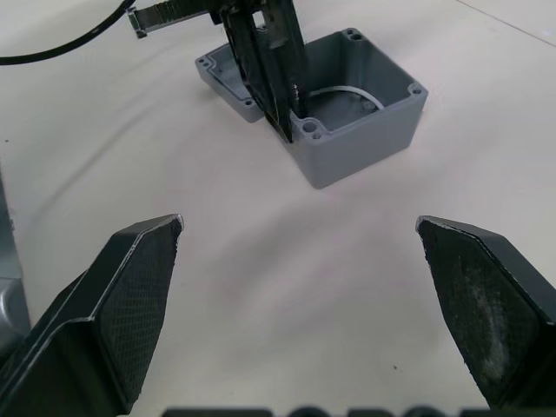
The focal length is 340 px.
Pixel <460, 269> is how far from the camera? Tell me briefly. Answer: Roughly 81 millimeters.
The lid at <228, 82> is how far from the camera? Tell me briefly. Answer: Roughly 252 millimeters.
Pixel <132, 377> is how far from the camera? Tell me briefly. Answer: Roughly 69 millimeters.
Pixel <171, 235> is how far from the camera? Tell me briefly. Answer: Roughly 97 millimeters.
